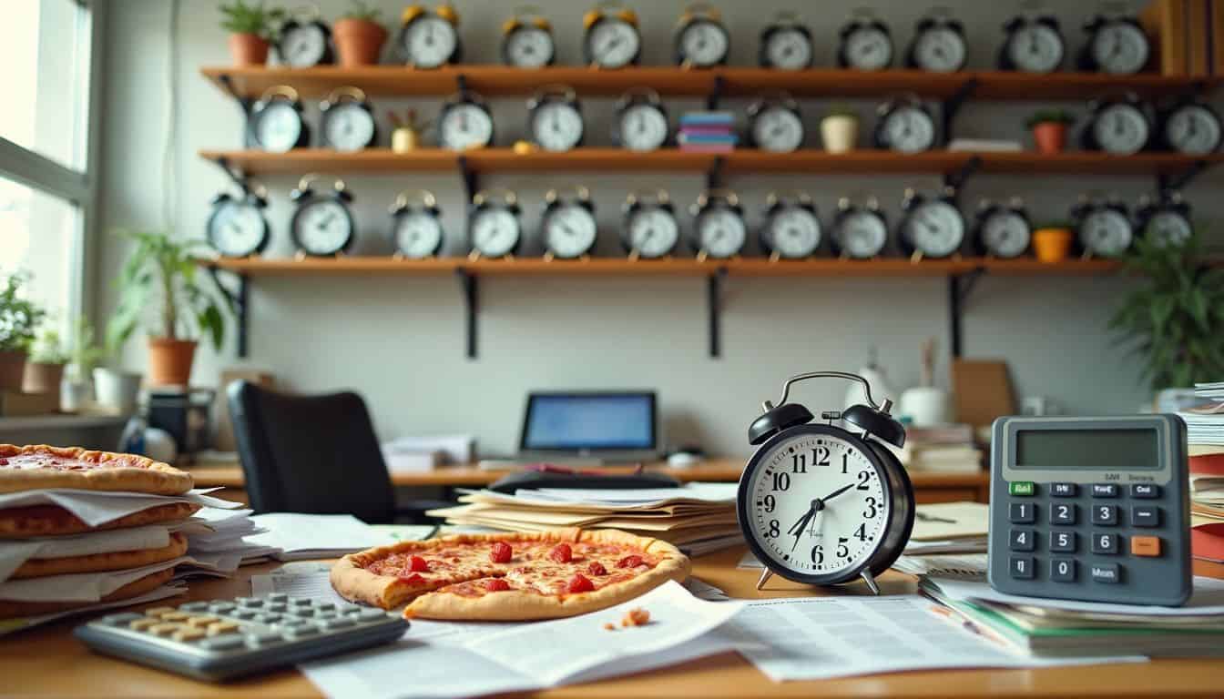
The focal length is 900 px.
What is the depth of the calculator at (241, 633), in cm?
74.4
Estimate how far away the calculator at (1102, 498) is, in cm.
88.9
